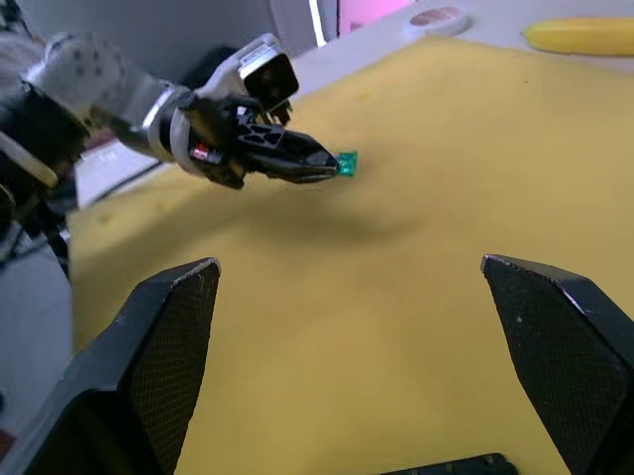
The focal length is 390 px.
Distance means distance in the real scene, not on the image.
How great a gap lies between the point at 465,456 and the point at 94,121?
1.067 ft

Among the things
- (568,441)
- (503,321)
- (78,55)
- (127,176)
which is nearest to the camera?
(568,441)

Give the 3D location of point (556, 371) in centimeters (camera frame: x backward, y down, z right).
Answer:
(-7.2, 2.6, 4.6)

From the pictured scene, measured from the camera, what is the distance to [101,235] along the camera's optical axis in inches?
15.90

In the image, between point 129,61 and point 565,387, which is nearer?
point 565,387

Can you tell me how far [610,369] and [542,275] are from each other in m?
0.023

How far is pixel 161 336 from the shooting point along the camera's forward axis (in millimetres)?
66

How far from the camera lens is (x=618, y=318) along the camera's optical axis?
6.5 cm

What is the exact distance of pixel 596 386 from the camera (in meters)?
0.062

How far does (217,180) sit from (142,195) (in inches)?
7.80

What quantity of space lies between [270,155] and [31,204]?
0.597 ft

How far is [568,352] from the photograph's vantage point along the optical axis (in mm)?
69

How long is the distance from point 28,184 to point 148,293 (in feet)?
0.879

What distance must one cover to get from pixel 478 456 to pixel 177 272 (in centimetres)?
14.1

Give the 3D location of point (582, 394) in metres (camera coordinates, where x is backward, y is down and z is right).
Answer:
(-0.065, 0.028, 0.046)

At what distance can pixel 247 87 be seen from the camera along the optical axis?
0.293 m

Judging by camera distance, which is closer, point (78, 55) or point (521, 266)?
point (521, 266)

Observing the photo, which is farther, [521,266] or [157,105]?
[157,105]

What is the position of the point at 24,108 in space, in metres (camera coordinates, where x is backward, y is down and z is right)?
(-0.264, -0.086, -0.200)

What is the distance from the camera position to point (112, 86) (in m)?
0.295

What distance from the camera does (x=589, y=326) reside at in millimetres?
64

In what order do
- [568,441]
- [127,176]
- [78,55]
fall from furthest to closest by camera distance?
[127,176] → [78,55] → [568,441]

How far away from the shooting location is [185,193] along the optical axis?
41.8cm
